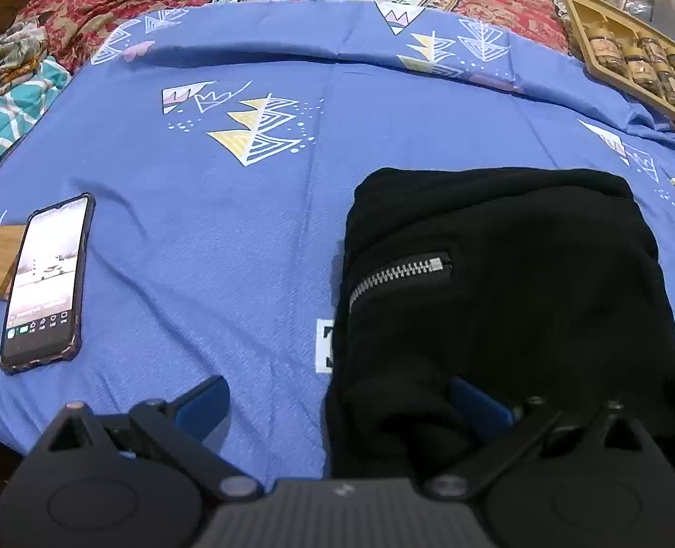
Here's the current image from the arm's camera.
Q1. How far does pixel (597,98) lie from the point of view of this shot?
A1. Around 16.5 inches.

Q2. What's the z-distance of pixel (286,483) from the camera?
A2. Around 2.3 inches.

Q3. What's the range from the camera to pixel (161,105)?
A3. Around 15.0 inches.

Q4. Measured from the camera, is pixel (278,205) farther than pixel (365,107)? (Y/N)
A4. N.

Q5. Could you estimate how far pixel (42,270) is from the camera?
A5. Around 8.2 inches.

